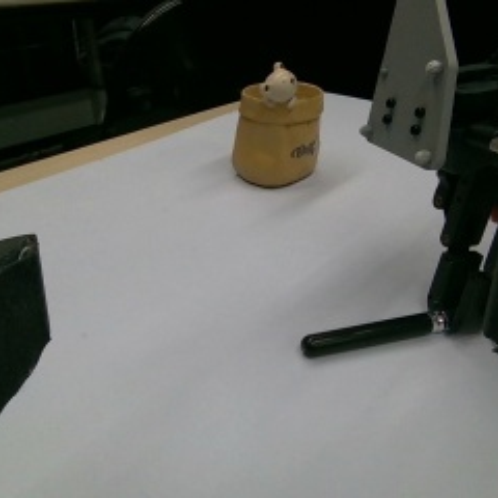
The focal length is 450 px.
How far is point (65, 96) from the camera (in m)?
1.611
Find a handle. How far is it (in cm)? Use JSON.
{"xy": [366, 337], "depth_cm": 24.4}
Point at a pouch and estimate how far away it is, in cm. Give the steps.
Position in the image: (279, 133)
Edge pixels: (237, 134), (318, 134)
Size in the image = 318 − 237 = 81 px
Real size ≈ 7.3 cm
Depth = focal length × real size / size in the image = 450 × 7.3 / 81 = 40.6 cm
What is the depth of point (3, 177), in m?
0.488
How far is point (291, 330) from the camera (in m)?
0.261
